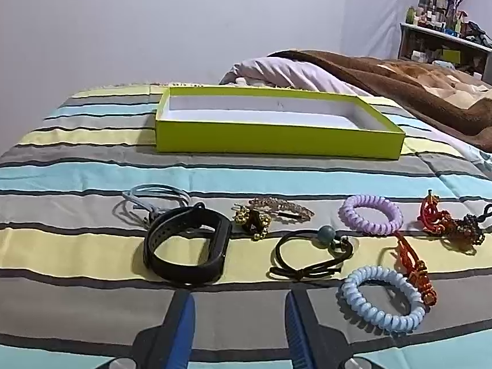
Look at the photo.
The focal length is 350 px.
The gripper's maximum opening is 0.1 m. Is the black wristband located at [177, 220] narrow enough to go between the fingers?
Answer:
Yes.
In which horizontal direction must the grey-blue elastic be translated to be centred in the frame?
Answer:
Right.
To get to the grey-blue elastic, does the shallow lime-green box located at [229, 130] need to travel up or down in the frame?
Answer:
Down.
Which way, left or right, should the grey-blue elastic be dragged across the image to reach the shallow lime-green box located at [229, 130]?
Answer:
Right.
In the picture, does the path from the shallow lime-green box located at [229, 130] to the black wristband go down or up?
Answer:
Down.
